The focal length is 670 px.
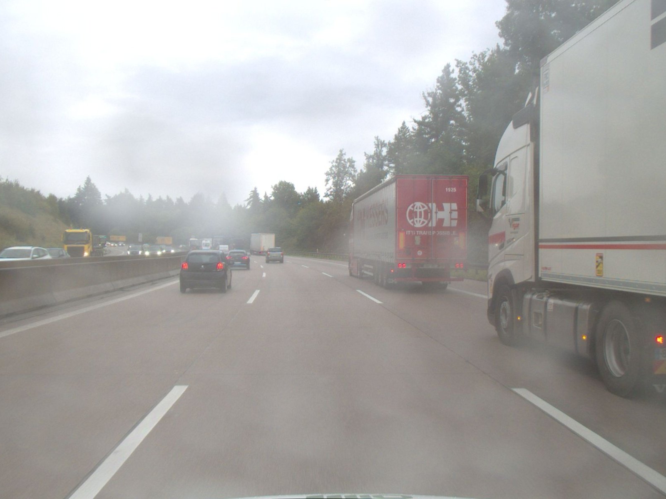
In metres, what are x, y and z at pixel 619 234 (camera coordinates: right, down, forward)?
(3.04, -0.15, 7.18)

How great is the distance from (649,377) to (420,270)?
16.6 m

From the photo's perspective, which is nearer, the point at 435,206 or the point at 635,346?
the point at 635,346

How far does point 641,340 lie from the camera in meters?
6.04

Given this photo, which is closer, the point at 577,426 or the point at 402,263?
the point at 577,426

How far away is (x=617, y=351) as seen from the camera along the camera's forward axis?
607cm

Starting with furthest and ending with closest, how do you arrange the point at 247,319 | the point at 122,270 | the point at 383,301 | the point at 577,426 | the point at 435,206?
the point at 122,270 → the point at 435,206 → the point at 383,301 → the point at 247,319 → the point at 577,426

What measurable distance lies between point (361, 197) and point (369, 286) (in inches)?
113

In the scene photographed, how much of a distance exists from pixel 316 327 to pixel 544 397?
6.96m

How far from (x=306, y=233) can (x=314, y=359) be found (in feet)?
43.2

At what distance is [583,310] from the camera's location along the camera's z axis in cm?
821

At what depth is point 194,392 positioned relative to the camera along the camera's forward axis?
23.7 ft

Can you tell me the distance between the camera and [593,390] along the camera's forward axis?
7318 mm

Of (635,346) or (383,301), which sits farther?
(383,301)

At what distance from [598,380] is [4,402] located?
19.0 feet

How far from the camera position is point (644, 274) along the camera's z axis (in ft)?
22.0

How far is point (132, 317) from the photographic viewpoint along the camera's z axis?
50.1 feet

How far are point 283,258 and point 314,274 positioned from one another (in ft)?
152

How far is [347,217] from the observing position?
22.5m

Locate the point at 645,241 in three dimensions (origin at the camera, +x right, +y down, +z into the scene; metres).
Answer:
(3.08, -0.07, 6.68)

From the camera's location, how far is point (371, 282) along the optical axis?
73.7 feet

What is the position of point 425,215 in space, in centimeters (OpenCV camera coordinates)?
(308, -107, 2239)

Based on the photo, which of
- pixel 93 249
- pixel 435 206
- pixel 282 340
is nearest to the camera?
pixel 282 340
